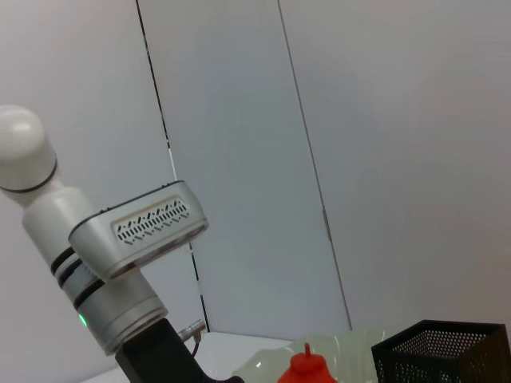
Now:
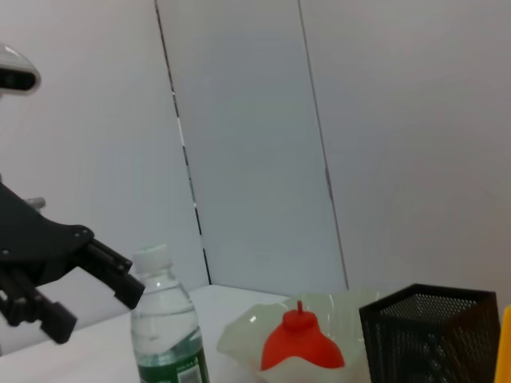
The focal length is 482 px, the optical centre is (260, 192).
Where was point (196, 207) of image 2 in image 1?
[192, 254]
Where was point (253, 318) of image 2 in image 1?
[259, 364]
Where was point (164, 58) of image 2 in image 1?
[159, 108]
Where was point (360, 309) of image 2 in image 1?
[372, 348]
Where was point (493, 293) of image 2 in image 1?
[503, 325]
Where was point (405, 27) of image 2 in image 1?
[393, 73]
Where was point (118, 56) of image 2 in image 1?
[114, 107]
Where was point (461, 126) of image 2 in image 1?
[454, 164]
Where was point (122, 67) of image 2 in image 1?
[118, 118]
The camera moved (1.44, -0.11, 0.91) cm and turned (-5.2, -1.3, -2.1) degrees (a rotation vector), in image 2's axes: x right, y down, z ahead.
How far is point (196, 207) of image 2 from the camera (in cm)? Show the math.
Same point in image 1: (192, 254)
Lens distortion: small
Corrected for the turn = (192, 254) rotated by (5.2, 1.3, 2.1) degrees = (202, 208)
Shift in x = 202 - 196 = 6 px, too small to triangulate
Estimated depth ≈ 103.8 cm
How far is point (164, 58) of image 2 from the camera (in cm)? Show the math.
Same point in image 1: (159, 108)
Lens distortion: small
Corrected for the turn = (159, 108) rotated by (5.2, 1.3, 2.1) degrees = (172, 59)
Shift in x = 172 - 164 = 8 px, too small to triangulate
Estimated depth ≈ 100.9 cm
